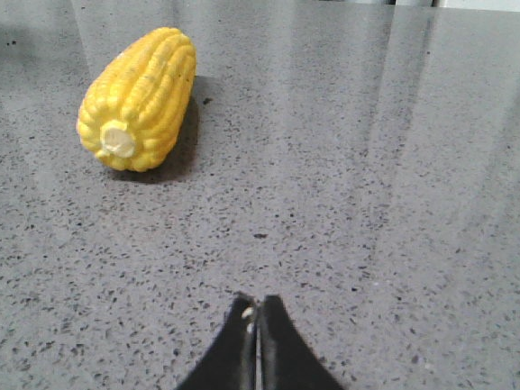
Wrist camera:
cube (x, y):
Not in this picture.
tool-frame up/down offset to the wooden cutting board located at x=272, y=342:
No wooden cutting board in this image.
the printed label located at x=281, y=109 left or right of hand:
No printed label in this image.
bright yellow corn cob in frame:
Yes.
